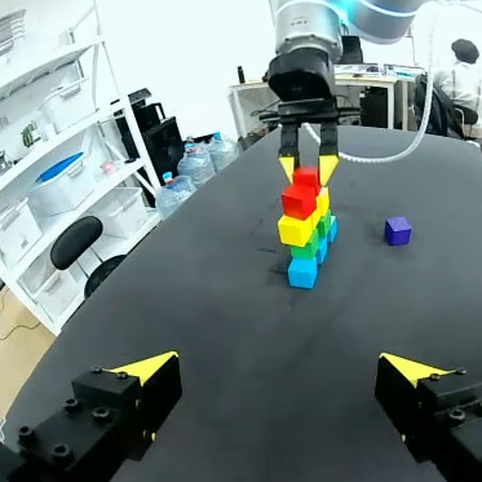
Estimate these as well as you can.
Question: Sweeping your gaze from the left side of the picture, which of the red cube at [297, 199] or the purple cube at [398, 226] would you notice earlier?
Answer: The red cube

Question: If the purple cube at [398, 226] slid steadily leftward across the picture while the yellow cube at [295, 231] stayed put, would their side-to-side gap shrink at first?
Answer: Yes

